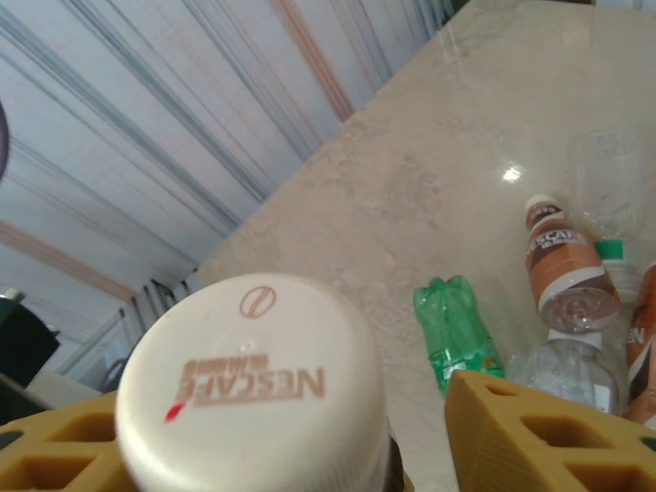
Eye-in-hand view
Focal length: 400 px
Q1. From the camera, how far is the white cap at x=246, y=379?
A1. 5.6 centimetres

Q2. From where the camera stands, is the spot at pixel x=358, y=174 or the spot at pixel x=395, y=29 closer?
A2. the spot at pixel x=358, y=174

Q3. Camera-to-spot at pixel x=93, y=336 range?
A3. 71.6 centimetres

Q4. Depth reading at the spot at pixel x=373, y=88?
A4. 77.7 centimetres

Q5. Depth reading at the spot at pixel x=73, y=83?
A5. 51.4 centimetres

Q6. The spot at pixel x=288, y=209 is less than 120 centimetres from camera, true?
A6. yes

